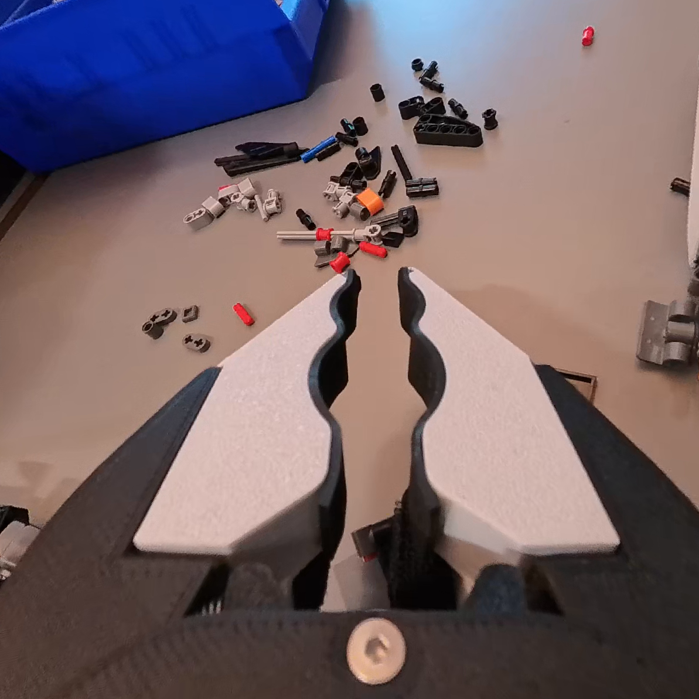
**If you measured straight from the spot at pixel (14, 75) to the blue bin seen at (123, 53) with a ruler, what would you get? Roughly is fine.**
3 in

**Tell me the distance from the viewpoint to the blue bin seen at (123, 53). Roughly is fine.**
12 in

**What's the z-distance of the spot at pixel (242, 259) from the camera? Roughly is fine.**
10 in

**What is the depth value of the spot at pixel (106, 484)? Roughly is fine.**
3 in

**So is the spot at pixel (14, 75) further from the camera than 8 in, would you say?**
yes

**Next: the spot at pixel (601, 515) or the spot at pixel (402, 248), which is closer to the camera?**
the spot at pixel (601, 515)

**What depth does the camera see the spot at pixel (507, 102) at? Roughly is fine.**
10 in

